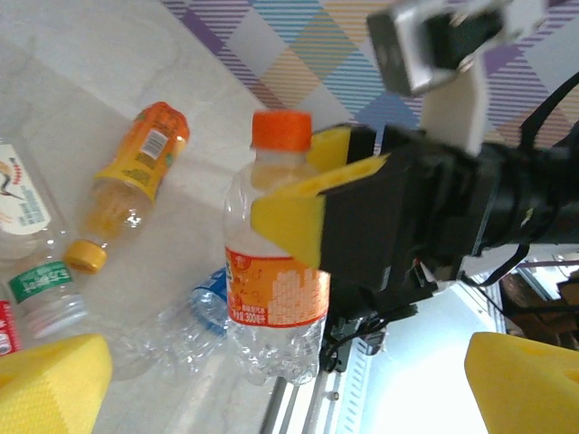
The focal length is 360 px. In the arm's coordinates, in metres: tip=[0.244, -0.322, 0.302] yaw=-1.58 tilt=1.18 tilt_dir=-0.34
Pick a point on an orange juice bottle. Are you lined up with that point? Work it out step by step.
Orange juice bottle: pixel (123, 192)
Where the gripper would land if it went straight down: (59, 428)
Error right in the image ≈ -0.018 m, after correcting for the viewing angle (in raw pixels, the point is right of the landing spot)
Error up in the image ≈ 0.189 m
Image right, in the arm's axes = (cos(yaw), sin(yaw)) = (cos(-1.58), sin(-1.58)) = (-0.009, -1.000)
Image up, in the arm's axes = (-sin(yaw), cos(yaw)) = (1.000, -0.009)
Move = error right × image right + error up × image up = -0.018 × (-0.009, -1.000) + 0.189 × (1.000, -0.009) = (0.189, 0.016) m
Goal = tip + move = (0.244, -0.322) + (0.189, 0.016) = (0.433, -0.306) m
Distance to move = √(0.189² + 0.016²) = 0.190 m
Lined up (within 0.02 m)? 0.190 ≥ 0.02, so no
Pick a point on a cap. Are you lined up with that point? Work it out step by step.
Cap: pixel (280, 130)
Where the gripper would land if it went straight down: (59, 428)
Error right in the image ≈ 0.009 m
Error up in the image ≈ 0.106 m
Image right, in the arm's axes = (cos(yaw), sin(yaw)) = (cos(-1.58), sin(-1.58)) = (-0.009, -1.000)
Image up, in the arm's axes = (-sin(yaw), cos(yaw)) = (1.000, -0.009)
Move = error right × image right + error up × image up = 0.009 × (-0.009, -1.000) + 0.106 × (1.000, -0.009) = (0.106, -0.010) m
Goal = tip + move = (0.244, -0.322) + (0.106, -0.010) = (0.350, -0.332) m
Distance to move = √(0.106² + (-0.010)²) = 0.106 m
Lined up (within 0.02 m)? 0.106 ≥ 0.02, so no
